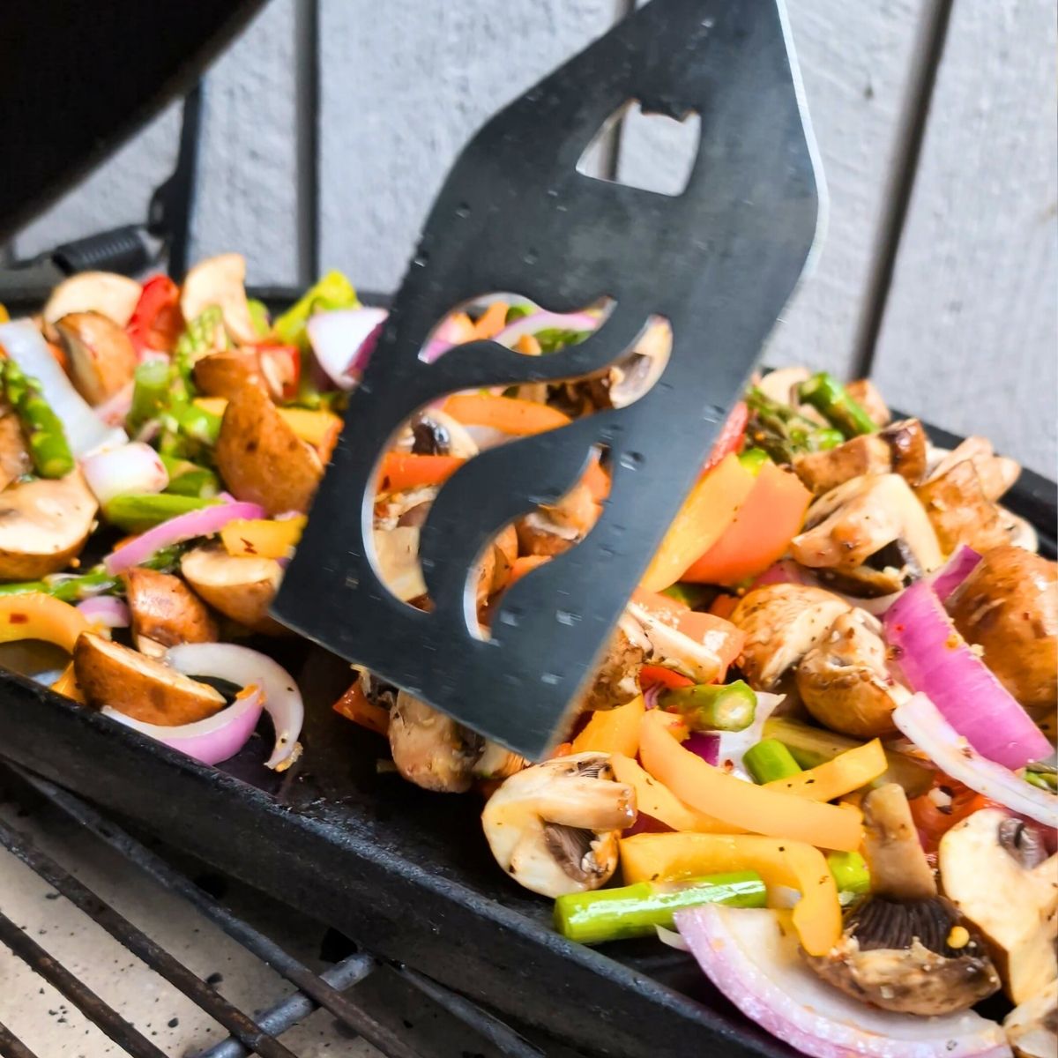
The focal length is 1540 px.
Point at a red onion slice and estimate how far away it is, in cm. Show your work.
Position in the image: (958, 681)
Edge pixels: (895, 602), (1026, 763)
Apparent span = sqrt((1026 - 895)^2 + (763 - 602)^2) = 208 px
Actual span: about 5.1 cm
Depth = focal length * actual span / apparent span = 1540 * 5.1 / 208 = 37.8 cm
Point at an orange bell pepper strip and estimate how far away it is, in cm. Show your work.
Position in the image: (742, 793)
Edge pixels: (639, 747), (857, 846)
Apparent span = sqrt((857 - 639)^2 + (846 - 747)^2) = 239 px
Actual span: about 5.5 cm
Depth = focal length * actual span / apparent span = 1540 * 5.5 / 239 = 35.4 cm
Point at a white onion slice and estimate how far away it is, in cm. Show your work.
Position in the image: (206, 731)
Edge pixels: (105, 714), (255, 725)
Apparent span = sqrt((255 - 105)^2 + (725 - 714)^2) = 150 px
Actual span: about 3.8 cm
Depth = focal length * actual span / apparent span = 1540 * 3.8 / 150 = 39.0 cm
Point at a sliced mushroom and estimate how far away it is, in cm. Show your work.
Position in the image: (910, 958)
Edge pixels: (806, 957), (996, 973)
Apparent span = sqrt((996 - 806)^2 + (973 - 957)^2) = 191 px
Actual span: about 4.0 cm
Depth = focal length * actual span / apparent span = 1540 * 4.0 / 191 = 32.3 cm
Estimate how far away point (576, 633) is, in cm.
31.7
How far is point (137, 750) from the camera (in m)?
0.357
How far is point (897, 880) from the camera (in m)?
0.336
